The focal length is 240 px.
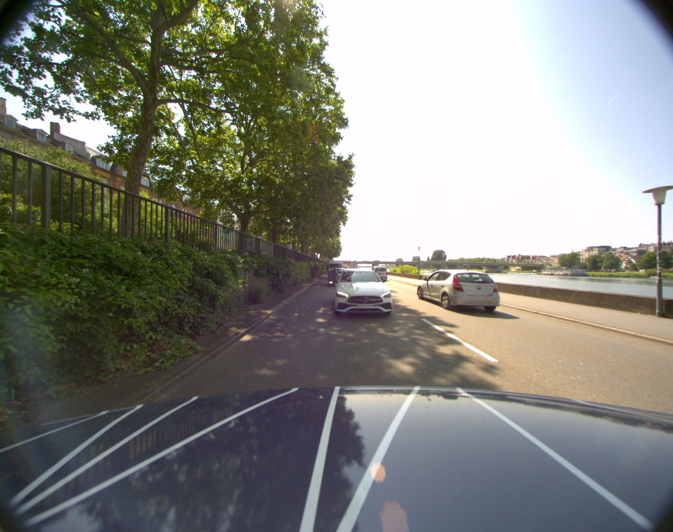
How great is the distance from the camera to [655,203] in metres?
7.23

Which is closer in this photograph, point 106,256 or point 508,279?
point 106,256

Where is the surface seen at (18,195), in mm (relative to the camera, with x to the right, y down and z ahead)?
(-3523, -807, 2605)

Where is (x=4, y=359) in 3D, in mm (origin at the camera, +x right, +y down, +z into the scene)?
(-2728, 739, 1936)

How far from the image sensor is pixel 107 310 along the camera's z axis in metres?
2.85

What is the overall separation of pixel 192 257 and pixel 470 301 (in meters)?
7.45

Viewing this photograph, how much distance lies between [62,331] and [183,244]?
3.25 m

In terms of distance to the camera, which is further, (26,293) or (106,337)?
(106,337)

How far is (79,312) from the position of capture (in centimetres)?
274

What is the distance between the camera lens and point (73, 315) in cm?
262

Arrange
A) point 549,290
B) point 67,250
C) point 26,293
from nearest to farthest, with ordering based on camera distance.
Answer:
point 26,293, point 67,250, point 549,290

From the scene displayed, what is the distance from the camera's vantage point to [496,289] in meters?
6.93

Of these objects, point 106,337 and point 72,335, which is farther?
point 106,337

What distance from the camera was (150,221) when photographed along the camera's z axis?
444cm

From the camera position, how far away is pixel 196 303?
196 inches

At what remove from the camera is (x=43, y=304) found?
2.41 meters

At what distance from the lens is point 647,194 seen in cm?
731

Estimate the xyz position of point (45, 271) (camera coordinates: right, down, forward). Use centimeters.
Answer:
(-317, 4, 256)

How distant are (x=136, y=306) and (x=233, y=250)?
16.0ft

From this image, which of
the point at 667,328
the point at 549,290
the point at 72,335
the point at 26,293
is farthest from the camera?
the point at 549,290

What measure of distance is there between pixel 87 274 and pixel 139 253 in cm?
106

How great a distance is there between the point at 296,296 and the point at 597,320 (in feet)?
37.2

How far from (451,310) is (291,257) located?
1295cm
